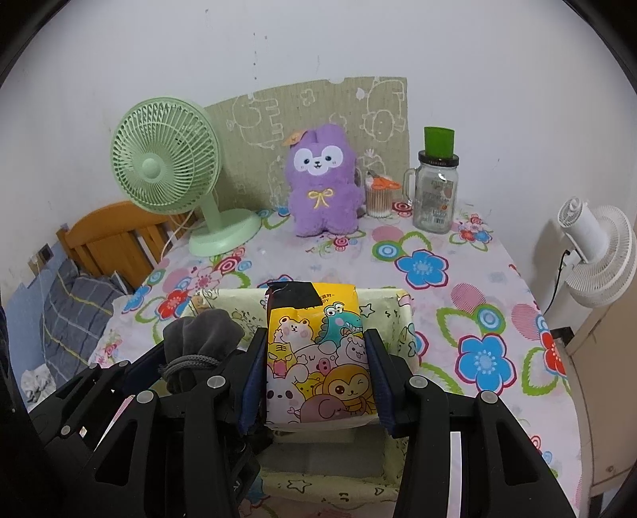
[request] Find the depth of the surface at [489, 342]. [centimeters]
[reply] roughly 22.7 cm
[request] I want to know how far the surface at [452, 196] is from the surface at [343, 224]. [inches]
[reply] roughly 7.9 in
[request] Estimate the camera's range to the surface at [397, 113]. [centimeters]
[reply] roughly 39.8 cm
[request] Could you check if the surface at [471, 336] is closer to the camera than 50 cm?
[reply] yes
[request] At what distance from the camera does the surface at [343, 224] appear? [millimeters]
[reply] roughly 423 mm
